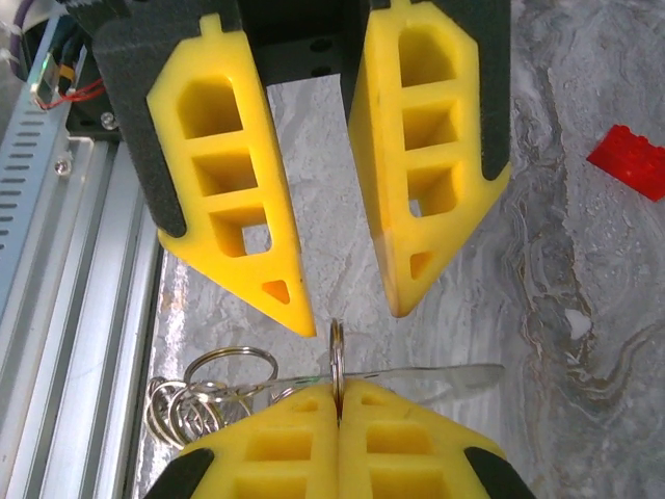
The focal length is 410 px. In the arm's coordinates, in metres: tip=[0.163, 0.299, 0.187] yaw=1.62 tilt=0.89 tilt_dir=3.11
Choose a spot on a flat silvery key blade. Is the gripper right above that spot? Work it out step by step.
Flat silvery key blade: at (447, 374)
Where the gripper would land: (311, 430)
Gap right in the image ~ 0.089 m
Gap up in the image ~ 0.032 m
Image right, in the arm's axes = (cos(yaw), sin(yaw)) = (cos(1.62), sin(1.62)) = (-0.049, 0.999)
Image up, in the arm's axes = (-sin(yaw), cos(yaw)) = (-0.999, -0.049)
Move = gap right * image right + gap up * image up = 0.089 * (-0.049, 0.999) + 0.032 * (-0.999, -0.049) = (-0.036, 0.087) m
Target = tip + move = (0.163, 0.299) + (-0.036, 0.087) = (0.127, 0.386) m
Distance to move = sqrt((-0.036)**2 + 0.087**2) = 0.094 m
Lined up (within 0.02 m)? 0.094 >= 0.02, so no
